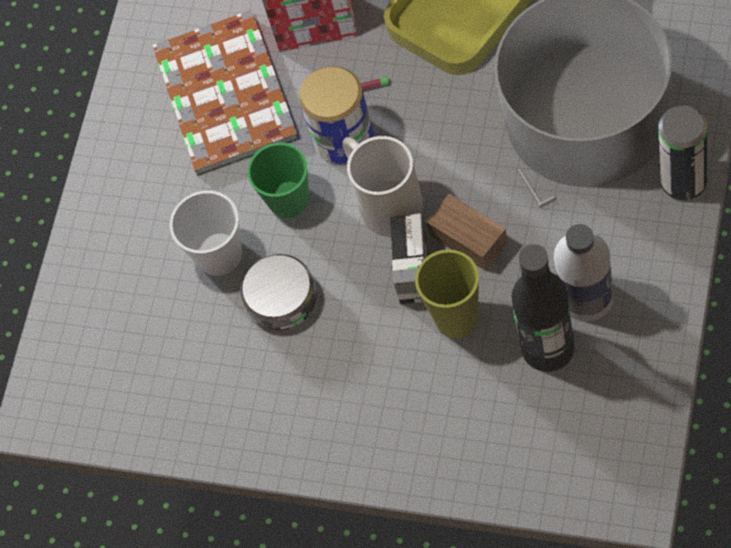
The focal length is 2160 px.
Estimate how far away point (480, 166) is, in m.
2.543
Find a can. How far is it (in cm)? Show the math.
Location: (683, 152)
Edges: (660, 153), (706, 153)
Apparent size = 706 - 660 = 46 px
Physical size ~ 5.1 cm
Distance = focal length * physical size / apparent size = 2160 * 5.1 / 46 = 239.5 cm
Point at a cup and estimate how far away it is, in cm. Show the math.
Location: (280, 178)
Edges: (278, 142), (278, 216)
Apparent size = 216 - 142 = 74 px
Physical size ~ 8.6 cm
Distance = focal length * physical size / apparent size = 2160 * 8.6 / 74 = 251.0 cm
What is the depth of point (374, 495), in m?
2.383
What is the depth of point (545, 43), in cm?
256.8
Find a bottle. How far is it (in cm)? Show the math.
Location: (585, 272)
Edges: (558, 276), (610, 268)
Apparent size = sqrt((610 - 558)**2 + (276 - 268)**2) = 53 px
Physical size ~ 5.8 cm
Distance = focal length * physical size / apparent size = 2160 * 5.8 / 53 = 236.4 cm
